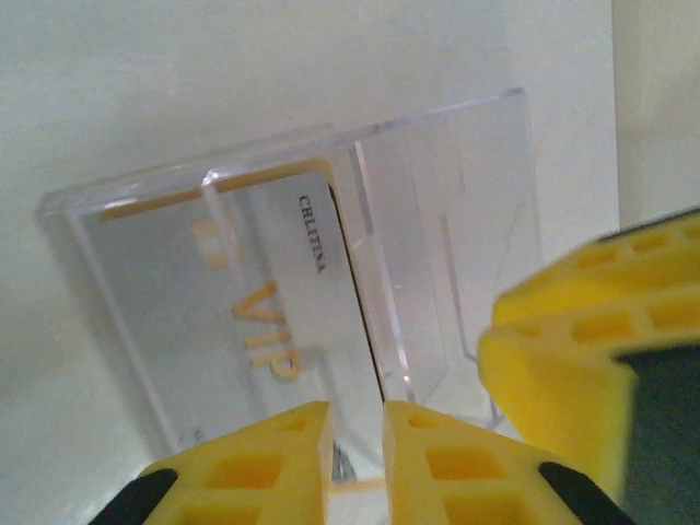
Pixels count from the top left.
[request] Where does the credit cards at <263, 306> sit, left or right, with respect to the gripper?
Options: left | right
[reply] left
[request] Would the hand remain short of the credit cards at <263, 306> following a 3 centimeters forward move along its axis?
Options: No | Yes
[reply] Yes
